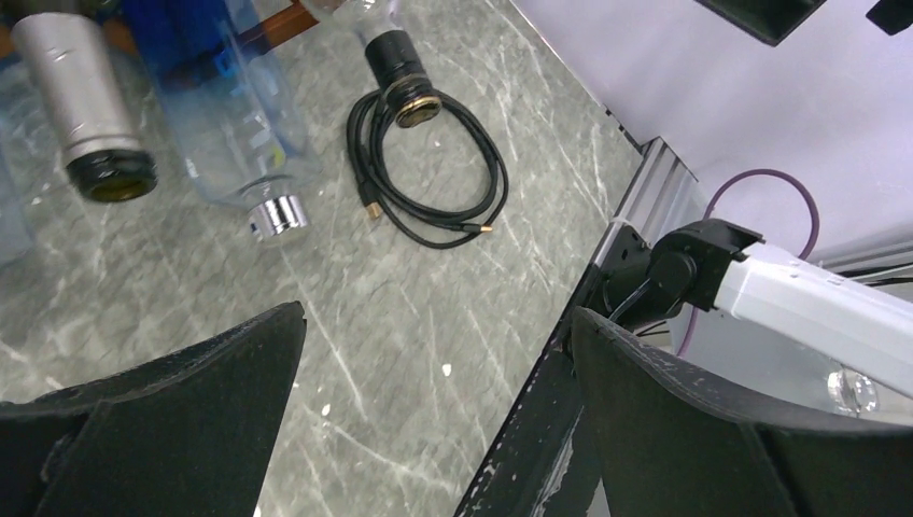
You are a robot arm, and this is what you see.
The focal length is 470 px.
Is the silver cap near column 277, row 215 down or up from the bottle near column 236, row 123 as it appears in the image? Down
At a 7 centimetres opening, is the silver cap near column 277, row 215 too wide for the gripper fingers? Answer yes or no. No
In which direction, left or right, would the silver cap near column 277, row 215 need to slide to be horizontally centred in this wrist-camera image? Right
